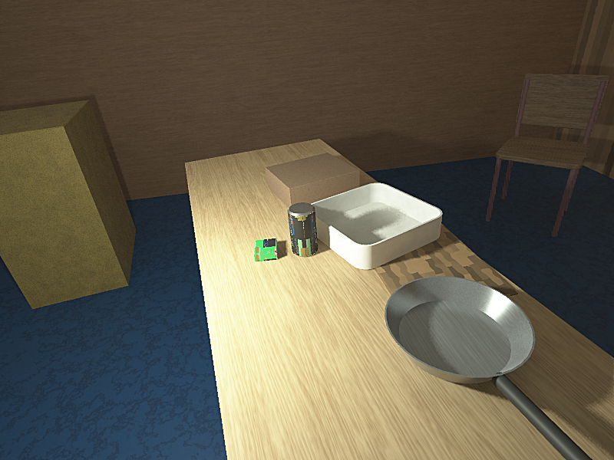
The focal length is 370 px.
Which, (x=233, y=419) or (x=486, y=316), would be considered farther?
(x=486, y=316)

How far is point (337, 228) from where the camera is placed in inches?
40.27

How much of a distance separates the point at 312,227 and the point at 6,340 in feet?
6.14

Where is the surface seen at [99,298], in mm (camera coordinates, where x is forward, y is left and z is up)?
(2082, 1157, -383)

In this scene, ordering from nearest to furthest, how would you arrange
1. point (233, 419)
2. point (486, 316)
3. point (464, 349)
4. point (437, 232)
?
1. point (233, 419)
2. point (464, 349)
3. point (486, 316)
4. point (437, 232)

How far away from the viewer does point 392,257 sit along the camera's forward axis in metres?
0.88

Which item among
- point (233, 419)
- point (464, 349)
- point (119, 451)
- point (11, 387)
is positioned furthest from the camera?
point (11, 387)

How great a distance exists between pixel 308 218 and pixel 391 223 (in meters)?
0.27

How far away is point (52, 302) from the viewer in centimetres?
206.0

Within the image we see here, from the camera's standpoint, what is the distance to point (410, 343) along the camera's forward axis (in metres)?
0.66

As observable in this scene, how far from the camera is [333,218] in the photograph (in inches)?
42.10

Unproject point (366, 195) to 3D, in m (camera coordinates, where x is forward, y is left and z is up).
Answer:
(1.118, -0.178, 0.102)

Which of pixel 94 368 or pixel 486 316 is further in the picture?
pixel 94 368

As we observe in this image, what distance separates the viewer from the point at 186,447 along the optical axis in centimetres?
131.7

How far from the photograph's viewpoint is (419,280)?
74.2cm

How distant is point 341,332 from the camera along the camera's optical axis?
2.303 ft

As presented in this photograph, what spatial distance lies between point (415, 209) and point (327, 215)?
243mm

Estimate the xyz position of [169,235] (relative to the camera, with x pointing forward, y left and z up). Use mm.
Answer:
(2634, 972, -41)

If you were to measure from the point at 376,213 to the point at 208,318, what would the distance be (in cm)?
55.9

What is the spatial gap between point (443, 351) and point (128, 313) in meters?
1.78

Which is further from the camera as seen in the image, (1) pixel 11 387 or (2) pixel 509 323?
(1) pixel 11 387

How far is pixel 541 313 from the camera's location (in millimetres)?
703

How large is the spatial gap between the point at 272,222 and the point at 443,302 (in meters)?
0.54
